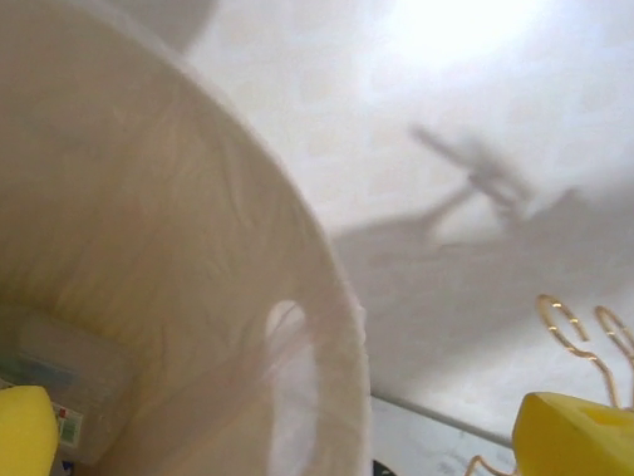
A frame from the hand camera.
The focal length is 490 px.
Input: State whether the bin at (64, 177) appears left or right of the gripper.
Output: left
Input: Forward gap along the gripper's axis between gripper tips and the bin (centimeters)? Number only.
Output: 19
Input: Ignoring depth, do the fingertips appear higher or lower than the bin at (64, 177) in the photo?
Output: lower
